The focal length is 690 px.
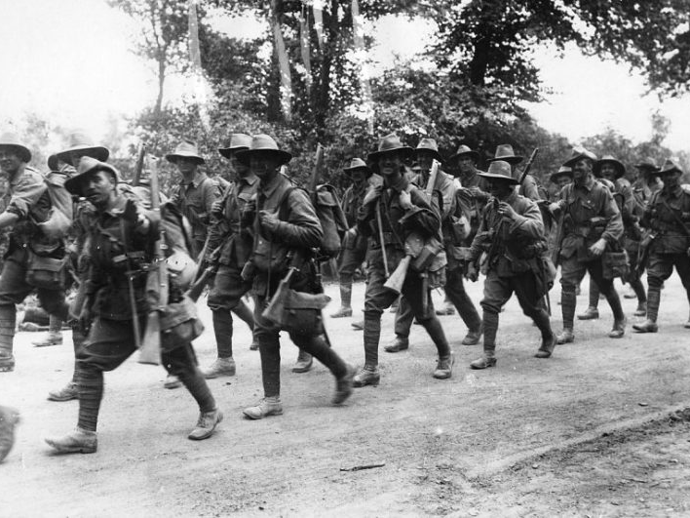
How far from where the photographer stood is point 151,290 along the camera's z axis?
4344 mm

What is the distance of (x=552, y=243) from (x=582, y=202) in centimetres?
86

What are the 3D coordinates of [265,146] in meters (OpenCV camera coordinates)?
(-0.58, -0.82, 5.03)

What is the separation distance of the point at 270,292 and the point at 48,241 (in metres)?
2.40

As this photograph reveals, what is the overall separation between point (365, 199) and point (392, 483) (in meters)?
2.90

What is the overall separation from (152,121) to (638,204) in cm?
847

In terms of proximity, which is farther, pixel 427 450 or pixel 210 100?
pixel 210 100

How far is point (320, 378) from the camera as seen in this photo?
636 cm

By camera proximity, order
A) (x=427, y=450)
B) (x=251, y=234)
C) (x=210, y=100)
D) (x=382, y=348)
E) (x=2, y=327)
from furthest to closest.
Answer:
(x=210, y=100) → (x=382, y=348) → (x=2, y=327) → (x=251, y=234) → (x=427, y=450)

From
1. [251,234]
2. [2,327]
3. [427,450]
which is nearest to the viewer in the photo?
[427,450]

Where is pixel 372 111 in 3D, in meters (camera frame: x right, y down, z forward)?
(0.58, -3.07, 14.39)

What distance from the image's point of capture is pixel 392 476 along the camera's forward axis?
13.2 feet

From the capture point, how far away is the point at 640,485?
3.92m

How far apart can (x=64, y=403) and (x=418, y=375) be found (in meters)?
3.06

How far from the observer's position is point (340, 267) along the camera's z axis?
9.80 metres

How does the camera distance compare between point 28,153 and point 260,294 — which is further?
point 28,153

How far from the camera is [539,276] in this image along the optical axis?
6778 millimetres

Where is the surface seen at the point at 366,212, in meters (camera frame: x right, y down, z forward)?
(0.20, -0.42, 6.18)

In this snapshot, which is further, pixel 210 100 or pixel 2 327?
pixel 210 100

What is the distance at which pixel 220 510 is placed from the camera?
358 cm

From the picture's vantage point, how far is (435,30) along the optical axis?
1709 centimetres

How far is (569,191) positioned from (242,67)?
7.99m

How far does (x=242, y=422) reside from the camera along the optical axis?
5026 millimetres
